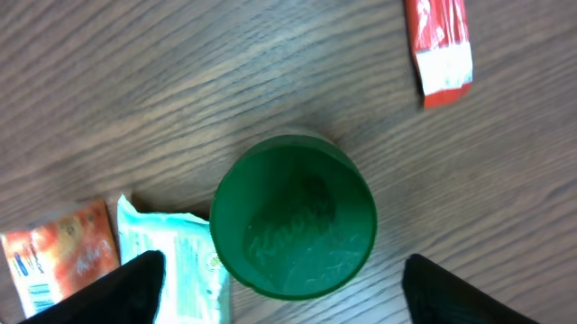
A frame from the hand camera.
The gripper's remaining advance to be level with the orange packet at 60,255 is 0.05 m.
Projected onto the approach axis, the distance from the fingertips to the round green cup comes to 0.02 m.
In the wrist camera view, aligning the jaws with the round green cup takes a move of 0.00 m right and 0.01 m up.
The left/right gap between the gripper fingers and the orange packet at 60,255 measures 0.13 m left.
